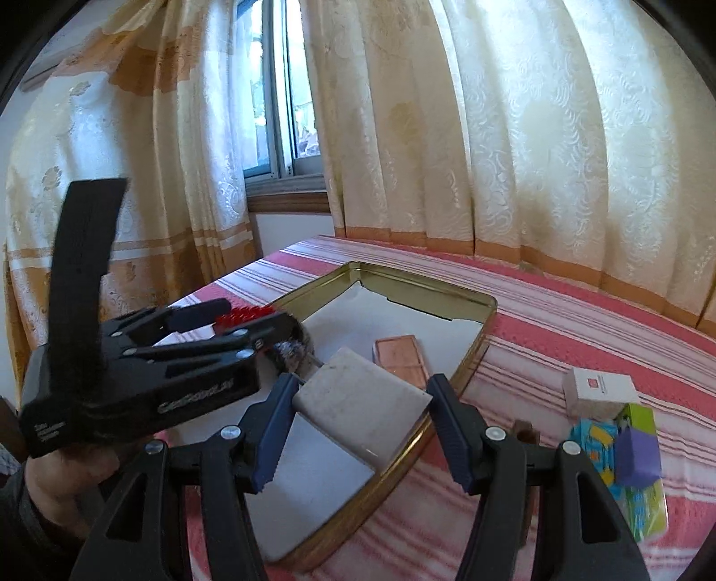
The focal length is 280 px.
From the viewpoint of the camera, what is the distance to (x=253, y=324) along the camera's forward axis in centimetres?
14.6

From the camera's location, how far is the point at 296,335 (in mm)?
251

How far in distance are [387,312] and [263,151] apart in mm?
861

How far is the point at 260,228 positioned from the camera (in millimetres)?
917

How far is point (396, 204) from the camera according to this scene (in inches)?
20.12

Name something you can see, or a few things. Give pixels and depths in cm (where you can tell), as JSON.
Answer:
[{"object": "small white box", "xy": [600, 389]}, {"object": "flat white block", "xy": [358, 397], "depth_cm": 10.3}, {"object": "red brick", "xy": [244, 317]}, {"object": "flat copper-coloured box", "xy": [400, 352], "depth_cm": 24.1}, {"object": "colourful patterned box", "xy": [627, 465]}]

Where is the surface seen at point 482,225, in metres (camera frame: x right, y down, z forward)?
(0.209, -0.143, 0.426)

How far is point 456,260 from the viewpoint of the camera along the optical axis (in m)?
0.472

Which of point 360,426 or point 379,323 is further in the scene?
point 379,323

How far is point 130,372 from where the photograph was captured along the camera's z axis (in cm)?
7.9

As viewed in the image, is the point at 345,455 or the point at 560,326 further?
the point at 560,326

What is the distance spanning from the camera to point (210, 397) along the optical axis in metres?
0.095

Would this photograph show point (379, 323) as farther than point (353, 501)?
Yes

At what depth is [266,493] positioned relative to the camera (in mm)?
148

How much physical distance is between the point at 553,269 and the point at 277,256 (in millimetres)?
545

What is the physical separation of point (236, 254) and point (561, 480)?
99.1 cm

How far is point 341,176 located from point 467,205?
11.34 inches

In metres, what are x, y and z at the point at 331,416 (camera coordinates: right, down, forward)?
(-0.011, 0.041, 0.098)
